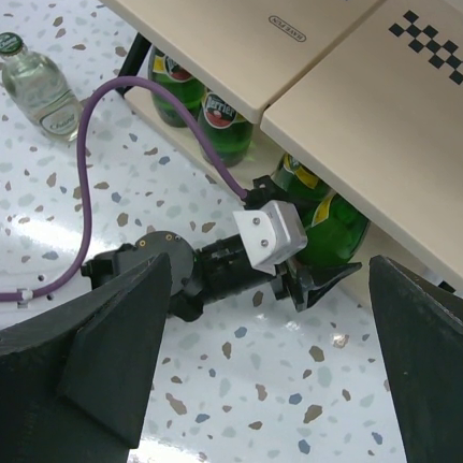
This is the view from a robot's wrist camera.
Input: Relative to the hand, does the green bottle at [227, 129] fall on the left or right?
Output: left
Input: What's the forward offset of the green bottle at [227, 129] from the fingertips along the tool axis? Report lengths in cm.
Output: about 28.9 cm
